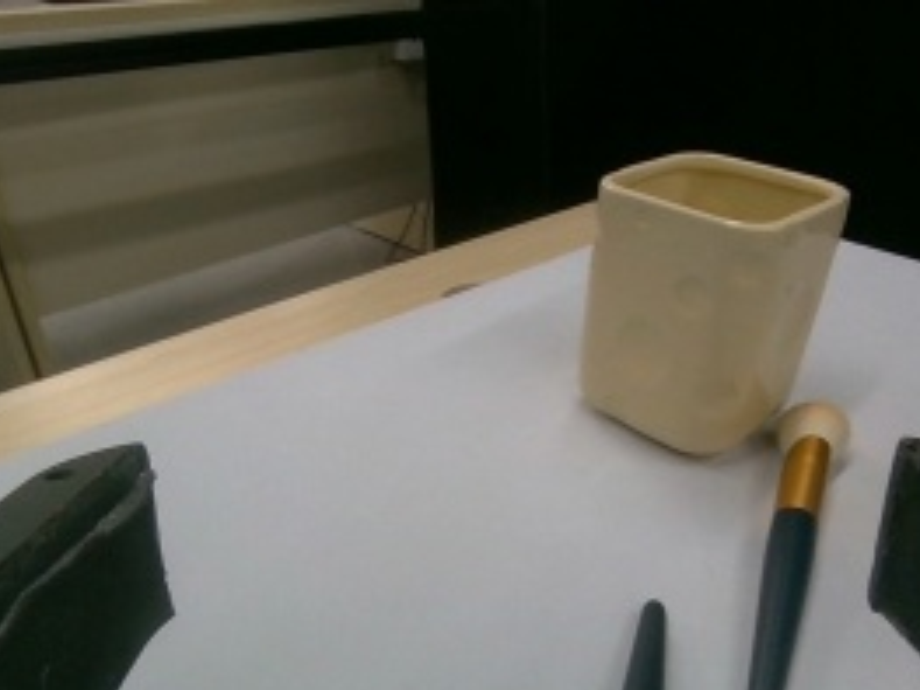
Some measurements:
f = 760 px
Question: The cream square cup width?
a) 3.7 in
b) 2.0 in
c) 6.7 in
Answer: a

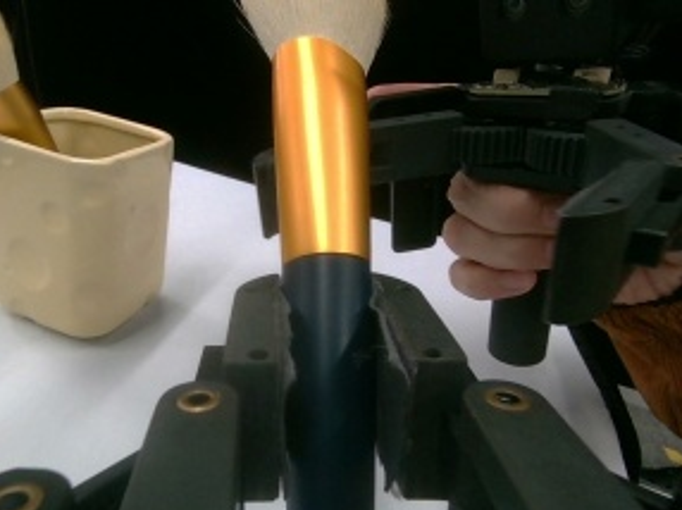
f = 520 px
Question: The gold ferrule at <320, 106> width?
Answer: 0.6 in

